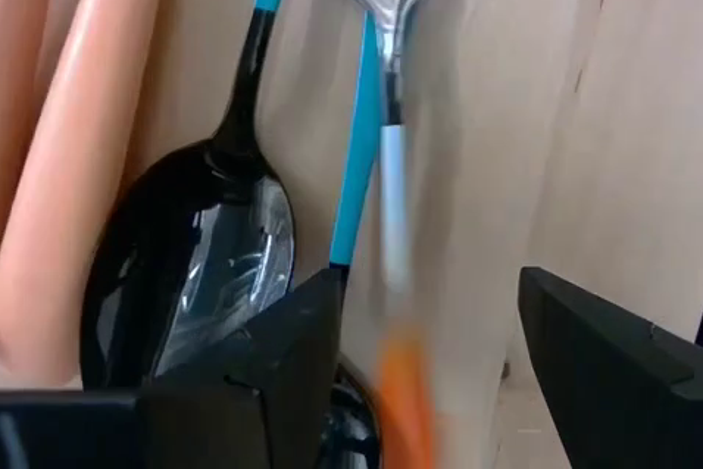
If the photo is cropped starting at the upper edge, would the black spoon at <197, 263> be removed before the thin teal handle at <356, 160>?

no

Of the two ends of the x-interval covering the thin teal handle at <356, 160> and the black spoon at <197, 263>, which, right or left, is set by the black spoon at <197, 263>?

left

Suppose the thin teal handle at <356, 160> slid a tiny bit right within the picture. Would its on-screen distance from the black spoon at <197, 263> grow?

yes

